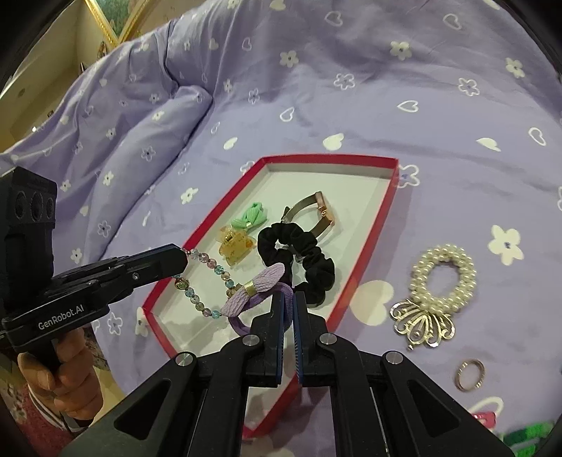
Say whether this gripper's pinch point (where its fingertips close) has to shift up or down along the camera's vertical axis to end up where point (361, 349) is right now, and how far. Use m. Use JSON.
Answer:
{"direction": "down", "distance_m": 0.041}

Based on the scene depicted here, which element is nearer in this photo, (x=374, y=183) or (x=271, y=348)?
(x=271, y=348)

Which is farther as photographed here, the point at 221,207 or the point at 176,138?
the point at 176,138

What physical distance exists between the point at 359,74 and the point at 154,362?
562 millimetres

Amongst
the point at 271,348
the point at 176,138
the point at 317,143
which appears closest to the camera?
the point at 271,348

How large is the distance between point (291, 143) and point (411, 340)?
0.341m

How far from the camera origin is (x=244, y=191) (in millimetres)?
314

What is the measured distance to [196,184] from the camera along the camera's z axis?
404 millimetres

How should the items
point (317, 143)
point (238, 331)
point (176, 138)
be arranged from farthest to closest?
point (176, 138) > point (317, 143) > point (238, 331)

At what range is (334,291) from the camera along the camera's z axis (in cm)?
17.3

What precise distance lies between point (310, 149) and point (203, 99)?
0.489 metres

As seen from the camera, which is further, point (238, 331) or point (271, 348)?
point (238, 331)

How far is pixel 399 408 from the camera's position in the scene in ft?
0.140

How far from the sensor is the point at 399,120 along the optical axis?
0.253 meters

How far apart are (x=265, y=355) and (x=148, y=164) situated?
630 millimetres

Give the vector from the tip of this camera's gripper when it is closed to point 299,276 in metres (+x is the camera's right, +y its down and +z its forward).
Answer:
(0.011, -0.005, 0.067)

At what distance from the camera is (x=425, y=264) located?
145mm

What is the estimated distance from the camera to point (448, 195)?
0.173 m

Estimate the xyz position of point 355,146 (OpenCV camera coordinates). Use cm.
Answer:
(10.3, -13.9, 28.4)

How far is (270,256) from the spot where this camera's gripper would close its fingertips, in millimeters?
83

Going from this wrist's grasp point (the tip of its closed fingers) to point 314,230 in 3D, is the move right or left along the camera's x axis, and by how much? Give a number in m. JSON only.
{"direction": "right", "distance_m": 0.026}

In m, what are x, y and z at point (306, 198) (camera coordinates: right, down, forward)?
(0.023, -0.048, 0.239)

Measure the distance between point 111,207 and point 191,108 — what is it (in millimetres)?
381

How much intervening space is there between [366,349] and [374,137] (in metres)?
0.275

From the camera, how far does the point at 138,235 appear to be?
40.2cm

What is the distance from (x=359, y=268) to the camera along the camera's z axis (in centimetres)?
16.0

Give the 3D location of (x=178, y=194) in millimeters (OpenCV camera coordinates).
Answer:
(-229, -99, 417)
